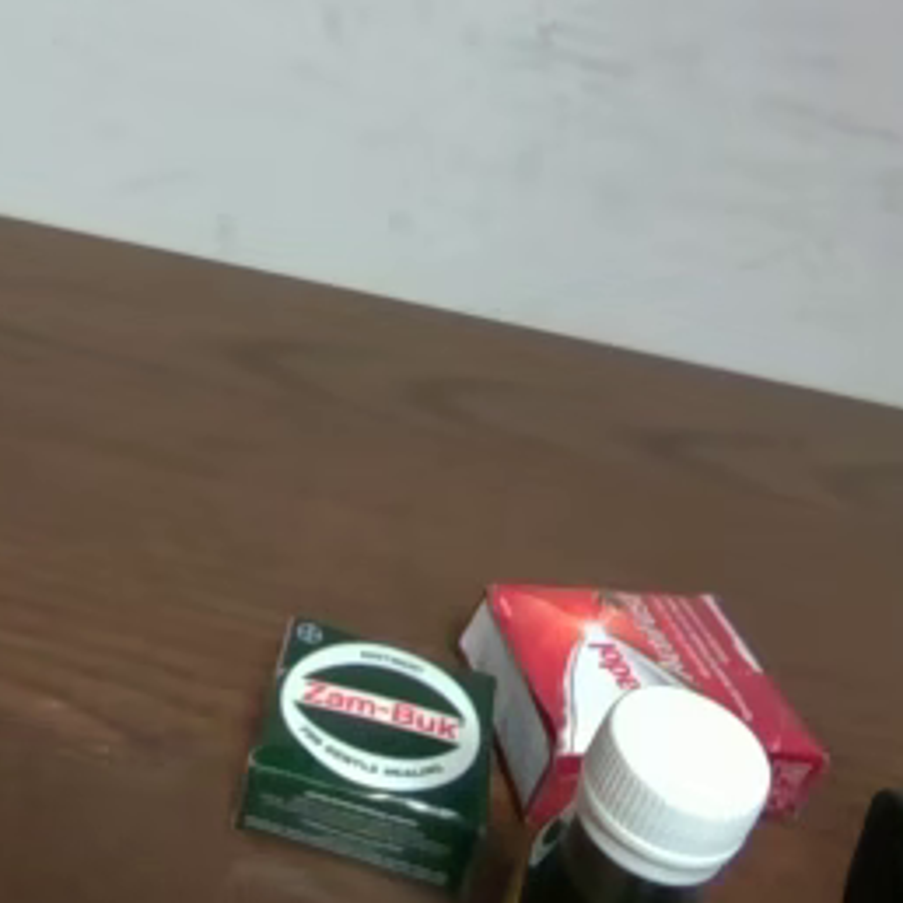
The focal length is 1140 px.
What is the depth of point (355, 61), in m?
0.545
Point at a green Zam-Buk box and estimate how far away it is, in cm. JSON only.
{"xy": [365, 764], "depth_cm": 29.3}
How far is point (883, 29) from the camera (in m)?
0.516
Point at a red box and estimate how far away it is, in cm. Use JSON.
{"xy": [575, 645], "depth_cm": 33.4}
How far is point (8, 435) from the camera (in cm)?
43.6
